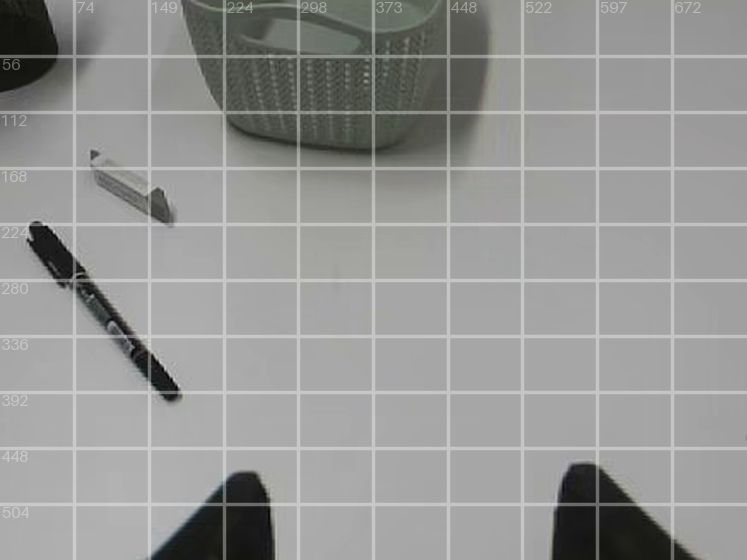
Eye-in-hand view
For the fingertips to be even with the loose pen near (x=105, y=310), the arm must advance 29.0 cm.
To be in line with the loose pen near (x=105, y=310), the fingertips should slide 14.9 cm left.
